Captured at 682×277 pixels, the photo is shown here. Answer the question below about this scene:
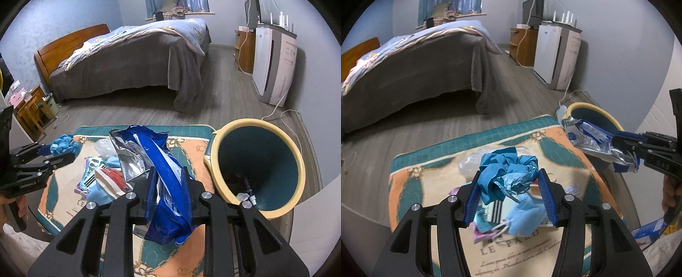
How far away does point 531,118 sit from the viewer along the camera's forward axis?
0.759 metres

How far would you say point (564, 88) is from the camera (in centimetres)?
105.4

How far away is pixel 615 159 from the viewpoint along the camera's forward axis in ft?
0.476

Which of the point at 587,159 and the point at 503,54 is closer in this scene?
the point at 587,159

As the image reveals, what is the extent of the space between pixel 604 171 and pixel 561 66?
83.5 cm

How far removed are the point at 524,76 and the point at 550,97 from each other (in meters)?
0.436

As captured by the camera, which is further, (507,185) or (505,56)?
(505,56)

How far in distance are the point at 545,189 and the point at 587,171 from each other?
0.804ft

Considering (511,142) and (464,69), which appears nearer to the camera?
(511,142)

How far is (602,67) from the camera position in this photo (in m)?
0.673

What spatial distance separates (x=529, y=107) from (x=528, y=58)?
37.33 inches

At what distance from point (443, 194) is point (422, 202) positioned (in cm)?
5.6

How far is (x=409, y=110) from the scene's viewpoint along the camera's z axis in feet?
2.479

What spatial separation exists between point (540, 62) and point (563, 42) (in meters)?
0.362

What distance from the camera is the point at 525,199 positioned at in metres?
0.179

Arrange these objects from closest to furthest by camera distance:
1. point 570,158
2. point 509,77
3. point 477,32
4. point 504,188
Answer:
point 504,188 → point 570,158 → point 477,32 → point 509,77

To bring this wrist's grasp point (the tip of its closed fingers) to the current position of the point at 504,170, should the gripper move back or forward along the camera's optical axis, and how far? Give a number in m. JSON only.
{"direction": "back", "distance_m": 0.032}

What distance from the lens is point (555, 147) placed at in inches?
12.52

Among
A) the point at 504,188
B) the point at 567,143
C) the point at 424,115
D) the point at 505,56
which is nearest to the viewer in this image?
the point at 504,188

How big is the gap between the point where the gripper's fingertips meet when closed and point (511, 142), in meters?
0.193

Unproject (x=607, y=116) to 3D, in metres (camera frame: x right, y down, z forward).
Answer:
(0.375, -0.095, 0.411)

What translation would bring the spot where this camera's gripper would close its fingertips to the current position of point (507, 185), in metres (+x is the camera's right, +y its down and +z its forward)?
(-0.003, -0.003, -0.042)

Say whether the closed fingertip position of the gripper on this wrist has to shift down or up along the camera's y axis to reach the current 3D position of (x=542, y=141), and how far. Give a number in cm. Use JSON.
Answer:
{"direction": "up", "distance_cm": 3.2}

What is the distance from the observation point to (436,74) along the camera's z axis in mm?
556

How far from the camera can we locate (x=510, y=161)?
114mm

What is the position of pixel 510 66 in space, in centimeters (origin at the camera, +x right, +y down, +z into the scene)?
(-1.7, -87.5, 138.0)

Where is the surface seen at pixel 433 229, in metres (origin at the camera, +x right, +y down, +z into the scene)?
(-0.151, 0.172, 0.175)
